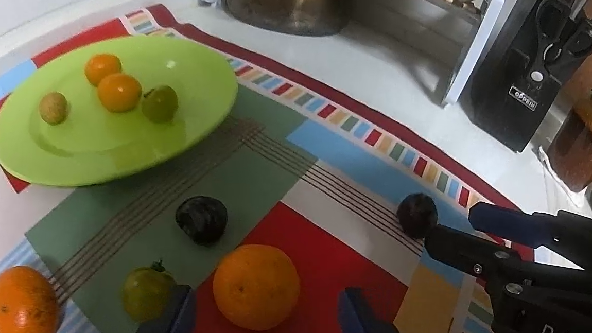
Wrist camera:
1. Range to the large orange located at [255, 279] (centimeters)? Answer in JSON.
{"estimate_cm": 13.2}
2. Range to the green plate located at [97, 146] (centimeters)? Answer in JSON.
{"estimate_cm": 20.3}
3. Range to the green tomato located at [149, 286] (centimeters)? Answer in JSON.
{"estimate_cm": 13.3}
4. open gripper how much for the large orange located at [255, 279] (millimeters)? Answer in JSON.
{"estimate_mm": 39}
